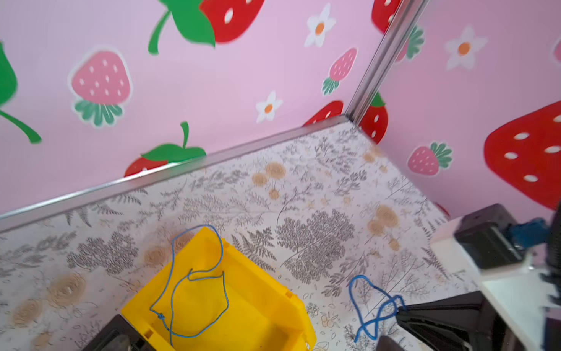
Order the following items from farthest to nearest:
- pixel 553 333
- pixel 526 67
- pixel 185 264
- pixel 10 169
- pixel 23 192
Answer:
pixel 526 67
pixel 23 192
pixel 10 169
pixel 185 264
pixel 553 333

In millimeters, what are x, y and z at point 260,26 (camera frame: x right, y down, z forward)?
(-32, -200, 394)

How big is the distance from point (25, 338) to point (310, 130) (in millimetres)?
571

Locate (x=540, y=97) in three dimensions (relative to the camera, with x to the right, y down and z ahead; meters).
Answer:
(0.390, -0.106, 0.446)

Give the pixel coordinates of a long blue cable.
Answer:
(226, 299)

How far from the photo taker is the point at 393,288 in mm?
400

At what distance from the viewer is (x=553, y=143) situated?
0.45 m

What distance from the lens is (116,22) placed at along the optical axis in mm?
282

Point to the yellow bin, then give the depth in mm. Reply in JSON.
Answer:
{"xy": [279, 331], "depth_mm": 313}

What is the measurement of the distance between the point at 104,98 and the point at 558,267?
1.467 ft

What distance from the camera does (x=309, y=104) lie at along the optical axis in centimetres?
58.9

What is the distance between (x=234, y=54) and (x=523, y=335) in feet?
1.37

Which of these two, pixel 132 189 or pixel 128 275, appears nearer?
pixel 128 275

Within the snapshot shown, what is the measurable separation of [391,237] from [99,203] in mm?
483

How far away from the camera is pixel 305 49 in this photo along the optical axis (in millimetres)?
478

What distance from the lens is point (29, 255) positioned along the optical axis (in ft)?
0.95

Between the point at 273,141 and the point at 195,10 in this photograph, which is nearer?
the point at 195,10

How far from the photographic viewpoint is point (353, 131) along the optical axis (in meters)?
0.63

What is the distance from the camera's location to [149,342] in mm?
209
